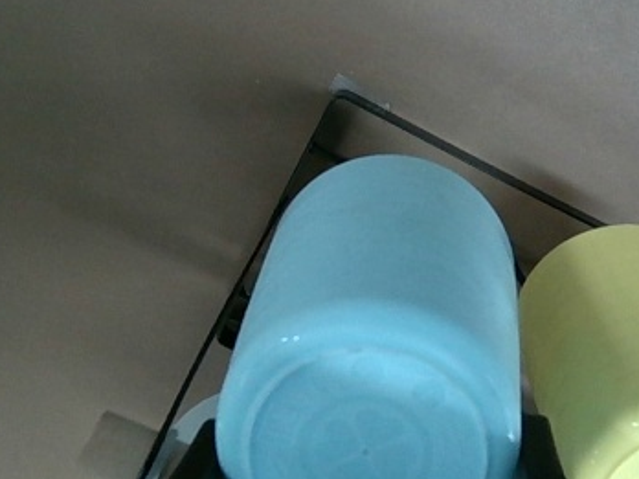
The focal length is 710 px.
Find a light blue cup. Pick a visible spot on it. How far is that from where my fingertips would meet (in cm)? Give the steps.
Where the fingertips would meet: pixel (377, 449), depth ≈ 16.4 cm
Light blue cup: pixel (369, 401), depth ≈ 12.3 cm
Forward = object depth - fingertip depth = 12.3 - 16.4 = -4.1 cm
Right of the fingertips ≈ 0.1 cm
Down from the fingertips ≈ -2.4 cm
Distance = √(forward² + right² + down²) = √((-4.1)² + 0.1² + (-2.4)²) = 4.8 cm
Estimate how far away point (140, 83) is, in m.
0.304
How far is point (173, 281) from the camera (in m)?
0.331
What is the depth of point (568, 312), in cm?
21.8
